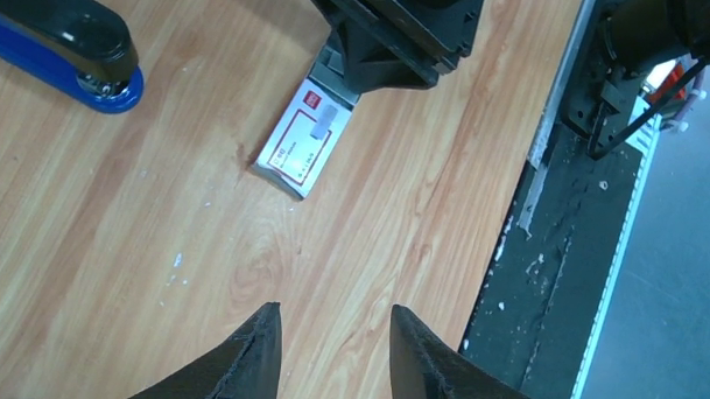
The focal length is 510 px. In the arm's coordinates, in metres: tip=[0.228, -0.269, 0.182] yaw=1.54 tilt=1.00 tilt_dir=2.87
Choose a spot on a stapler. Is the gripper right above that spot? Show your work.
Stapler: pixel (22, 15)
Going straight down, the gripper lands at: (232, 301)
Offset right in the image ≈ -0.108 m
Offset up in the image ≈ 0.127 m
Image right, in the arm's axes = (cos(yaw), sin(yaw)) = (cos(1.54), sin(1.54)) = (0.031, 1.000)
Image up, in the arm's axes = (-sin(yaw), cos(yaw)) = (-1.000, 0.031)
Move = offset right × image right + offset up × image up = -0.108 × (0.031, 1.000) + 0.127 × (-1.000, 0.031) = (-0.130, -0.104) m
Target = tip + move = (0.228, -0.269) + (-0.130, -0.104) = (0.098, -0.373) m
Distance to move = √((-0.130)² + (-0.104)²) = 0.166 m
Lined up (within 0.02 m)? 0.166 ≥ 0.02, so no
